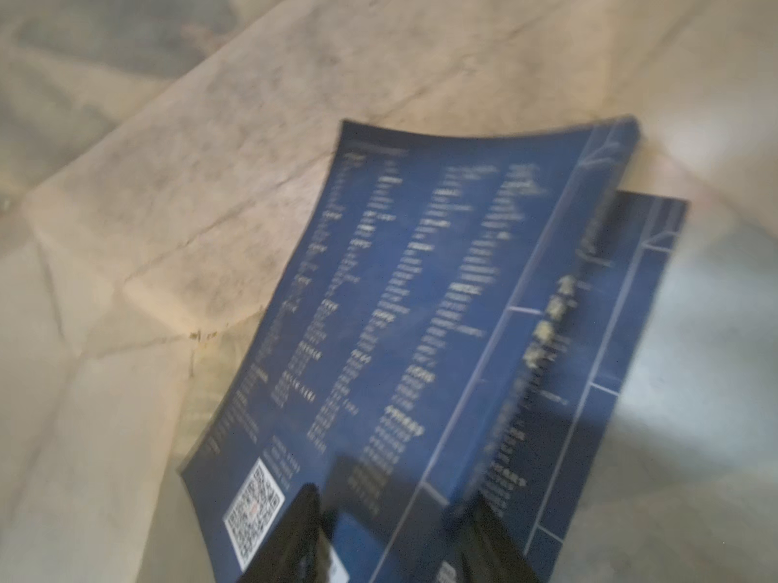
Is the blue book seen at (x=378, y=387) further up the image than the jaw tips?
yes
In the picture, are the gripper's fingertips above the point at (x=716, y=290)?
no
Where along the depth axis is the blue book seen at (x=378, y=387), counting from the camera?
104 mm
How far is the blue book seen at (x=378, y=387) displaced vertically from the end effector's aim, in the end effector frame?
up by 19 mm
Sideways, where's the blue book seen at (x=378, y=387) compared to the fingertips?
left by 4 mm
